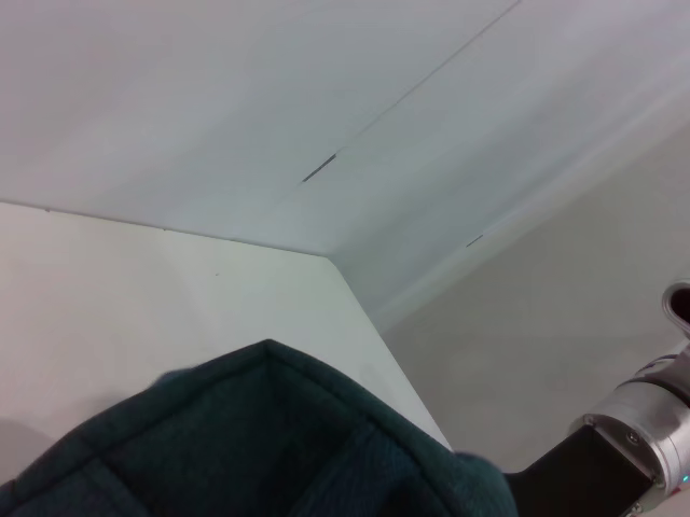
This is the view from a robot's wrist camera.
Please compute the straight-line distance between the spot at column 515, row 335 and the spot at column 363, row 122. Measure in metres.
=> ~1.14 metres
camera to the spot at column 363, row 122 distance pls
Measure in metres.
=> ~0.63 metres
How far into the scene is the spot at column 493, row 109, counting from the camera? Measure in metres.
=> ~0.78 metres
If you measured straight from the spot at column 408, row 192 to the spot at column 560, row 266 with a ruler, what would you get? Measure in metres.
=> ~0.87 metres
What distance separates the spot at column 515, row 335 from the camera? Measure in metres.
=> ~1.64 metres
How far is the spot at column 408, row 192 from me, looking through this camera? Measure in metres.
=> ~0.87 metres
